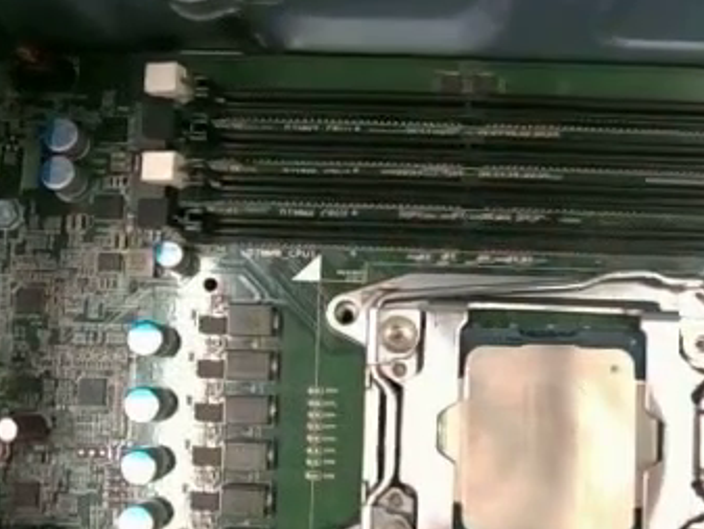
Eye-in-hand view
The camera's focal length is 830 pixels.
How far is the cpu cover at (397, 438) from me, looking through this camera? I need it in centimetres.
18.5 cm.
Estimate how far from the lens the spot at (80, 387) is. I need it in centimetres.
19.5 cm.
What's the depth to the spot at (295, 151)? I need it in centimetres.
19.7 cm.
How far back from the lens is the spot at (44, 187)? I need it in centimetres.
20.4 cm.
